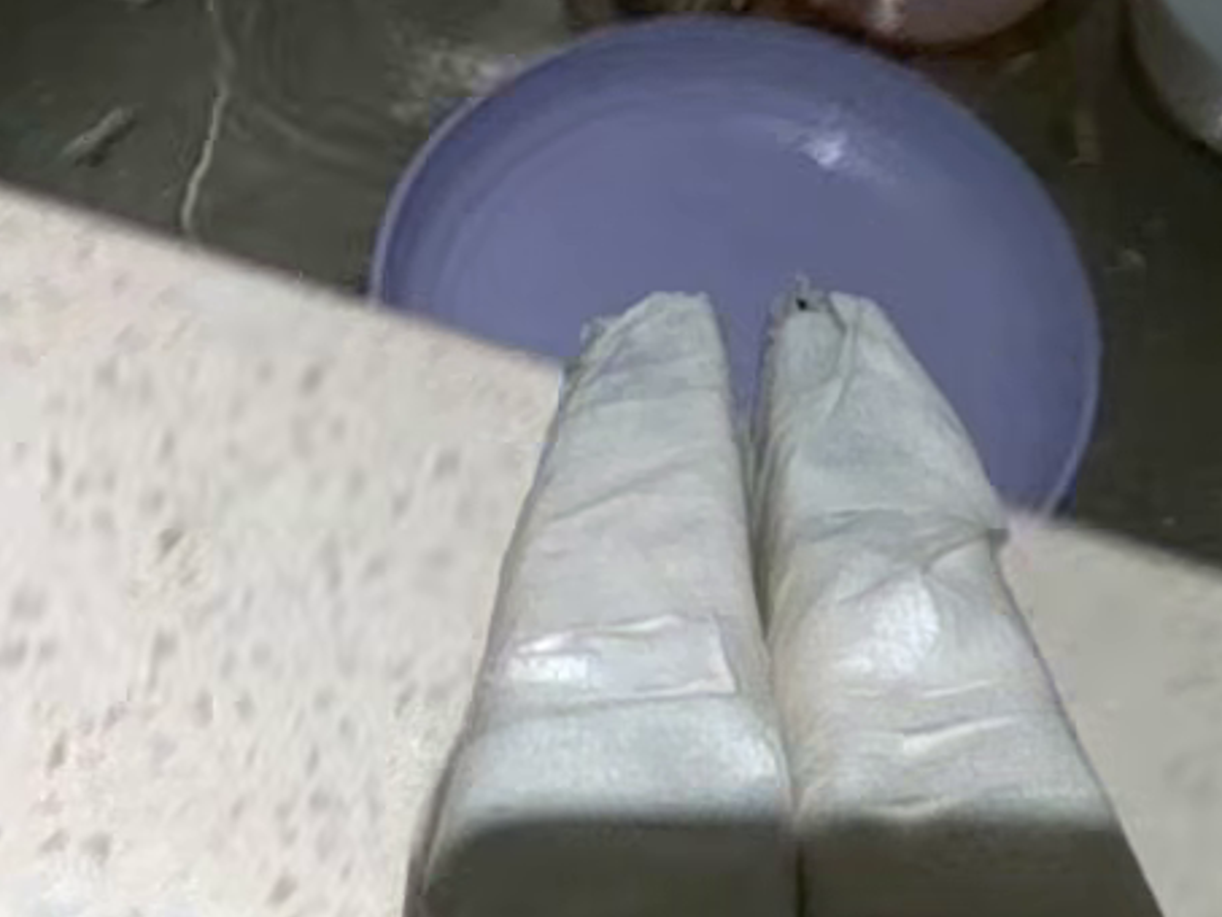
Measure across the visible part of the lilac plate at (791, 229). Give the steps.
Physical size ≈ 19.5 cm
Edge pixels: (446, 121), (1097, 326)
Size in the image = √((1097 - 446)² + (326 - 121)²) = 683 px
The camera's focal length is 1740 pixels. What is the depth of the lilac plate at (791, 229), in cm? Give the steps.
Distance = focal length × physical size / size in the image = 1740 × 19.5 / 683 = 49.7 cm
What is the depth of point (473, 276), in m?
0.50
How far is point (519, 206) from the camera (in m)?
0.51
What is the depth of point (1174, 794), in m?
0.22
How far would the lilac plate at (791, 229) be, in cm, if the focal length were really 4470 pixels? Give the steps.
Distance = focal length × physical size / size in the image = 4470 × 19.5 / 683 = 127.6 cm
